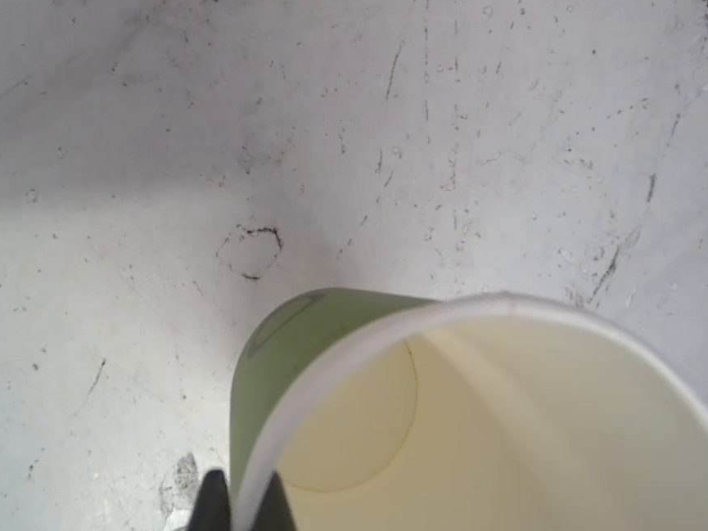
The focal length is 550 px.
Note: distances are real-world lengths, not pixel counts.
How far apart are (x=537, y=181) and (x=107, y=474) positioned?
7.82 inches

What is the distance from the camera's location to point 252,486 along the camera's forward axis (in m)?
0.081

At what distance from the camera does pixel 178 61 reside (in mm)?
191

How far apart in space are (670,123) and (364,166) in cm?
13.1

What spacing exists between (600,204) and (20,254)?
0.752ft

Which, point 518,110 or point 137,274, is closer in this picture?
point 137,274

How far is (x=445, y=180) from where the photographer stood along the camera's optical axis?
228 millimetres

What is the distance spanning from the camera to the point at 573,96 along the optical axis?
23.9 centimetres

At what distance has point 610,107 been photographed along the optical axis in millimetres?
245

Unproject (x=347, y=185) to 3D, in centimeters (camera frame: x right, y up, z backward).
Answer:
(-0.4, 3.0, -21.6)

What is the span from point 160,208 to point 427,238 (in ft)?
0.344

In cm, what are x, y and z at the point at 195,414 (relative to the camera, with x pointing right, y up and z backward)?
(-6.1, -5.2, -21.0)

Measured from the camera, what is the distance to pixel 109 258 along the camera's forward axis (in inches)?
7.61

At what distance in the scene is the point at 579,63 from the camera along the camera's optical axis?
23.8cm

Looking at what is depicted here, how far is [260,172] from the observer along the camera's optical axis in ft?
0.675

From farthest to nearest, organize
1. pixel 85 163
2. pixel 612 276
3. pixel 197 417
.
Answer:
pixel 612 276, pixel 197 417, pixel 85 163

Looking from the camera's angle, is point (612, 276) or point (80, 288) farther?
point (612, 276)

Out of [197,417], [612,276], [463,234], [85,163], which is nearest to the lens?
[85,163]

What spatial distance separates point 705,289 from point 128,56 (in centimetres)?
25.2

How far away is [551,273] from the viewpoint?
246mm

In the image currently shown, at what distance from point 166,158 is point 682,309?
0.721ft

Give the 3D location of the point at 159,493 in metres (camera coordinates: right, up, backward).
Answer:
(-0.075, -0.080, -0.211)

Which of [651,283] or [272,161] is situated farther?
[651,283]
